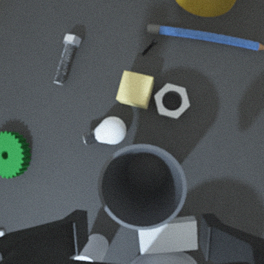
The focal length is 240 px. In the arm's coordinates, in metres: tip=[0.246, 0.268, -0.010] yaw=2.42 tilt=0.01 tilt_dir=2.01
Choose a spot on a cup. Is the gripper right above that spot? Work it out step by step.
Cup: pixel (142, 187)
Where the gripper would land: (146, 208)
Error right in the image ≈ -0.006 m
Error up in the image ≈ 0.010 m
Image right, in the arm's axes = (cos(yaw), sin(yaw)) = (cos(2.42), sin(2.42)) = (-0.751, 0.661)
Image up, in the arm's axes = (-sin(yaw), cos(yaw)) = (-0.661, -0.751)
Move = error right × image right + error up × image up = -0.006 × (-0.751, 0.661) + 0.010 × (-0.661, -0.751) = (-0.002, -0.011) m
Target = tip + move = (0.246, 0.268) + (-0.002, -0.011) = (0.244, 0.257) m
Distance to move = √((-0.002)² + (-0.011)²) = 0.011 m
Lined up (within 0.02 m)? 0.011 < 0.02, so yes
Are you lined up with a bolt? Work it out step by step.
Bolt: pixel (149, 47)
Where the gripper would land: (146, 208)
Error right in the image ≈ -0.001 m
Error up in the image ≈ 0.162 m
Image right, in the arm's axes = (cos(yaw), sin(yaw)) = (cos(2.42), sin(2.42)) = (-0.751, 0.661)
Image up, in the arm's axes = (-sin(yaw), cos(yaw)) = (-0.661, -0.751)
Move = error right × image right + error up × image up = -0.001 × (-0.751, 0.661) + 0.162 × (-0.661, -0.751) = (-0.106, -0.122) m
Target = tip + move = (0.246, 0.268) + (-0.106, -0.122) = (0.140, 0.146) m
Distance to move = √((-0.106)² + (-0.122)²) = 0.162 m
Lined up (within 0.02 m)? 0.162 ≥ 0.02, so no
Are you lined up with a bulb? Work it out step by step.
Bulb: pixel (106, 132)
Where the gripper would land: (146, 208)
Error right in the image ≈ -0.040 m
Error up in the image ≈ 0.068 m
Image right, in the arm's axes = (cos(yaw), sin(yaw)) = (cos(2.42), sin(2.42)) = (-0.751, 0.661)
Image up, in the arm's axes = (-sin(yaw), cos(yaw)) = (-0.661, -0.751)
Move = error right × image right + error up × image up = -0.040 × (-0.751, 0.661) + 0.068 × (-0.661, -0.751) = (-0.015, -0.078) m
Target = tip + move = (0.246, 0.268) + (-0.015, -0.078) = (0.231, 0.190) m
Distance to move = √((-0.015)² + (-0.078)²) = 0.079 m
Lined up (within 0.02 m)? 0.079 ≥ 0.02, so no
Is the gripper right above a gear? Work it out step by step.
Gear: pixel (15, 152)
Where the gripper would land: (146, 208)
Error right in the image ≈ -0.151 m
Error up in the image ≈ 0.044 m
Image right, in the arm's axes = (cos(yaw), sin(yaw)) = (cos(2.42), sin(2.42)) = (-0.751, 0.661)
Image up, in the arm's axes = (-sin(yaw), cos(yaw)) = (-0.661, -0.751)
Move = error right × image right + error up × image up = -0.151 × (-0.751, 0.661) + 0.044 × (-0.661, -0.751) = (0.084, -0.133) m
Target = tip + move = (0.246, 0.268) + (0.084, -0.133) = (0.330, 0.135) m
Distance to move = √(0.084² + (-0.133)²) = 0.157 m
Lined up (within 0.02 m)? 0.157 ≥ 0.02, so no
